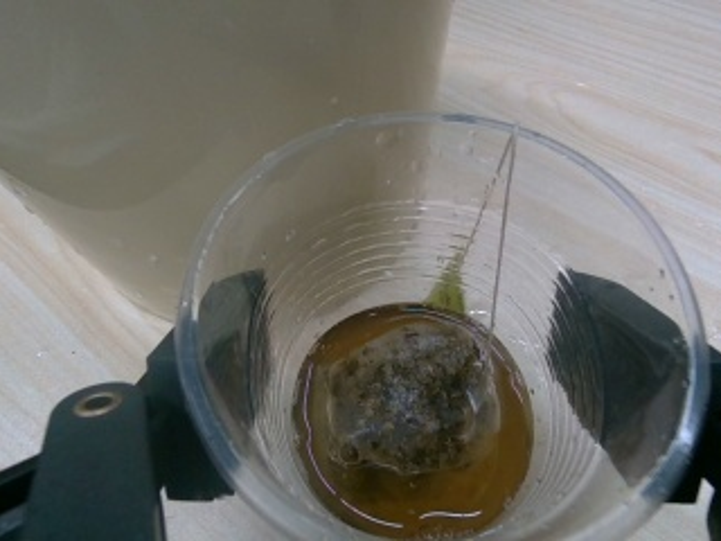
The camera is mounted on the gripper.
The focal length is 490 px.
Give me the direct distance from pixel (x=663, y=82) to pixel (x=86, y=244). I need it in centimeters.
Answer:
26.5 cm
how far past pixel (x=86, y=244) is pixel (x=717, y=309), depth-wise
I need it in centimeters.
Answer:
3.0 cm
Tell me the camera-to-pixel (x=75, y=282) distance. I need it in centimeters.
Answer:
18.0 cm
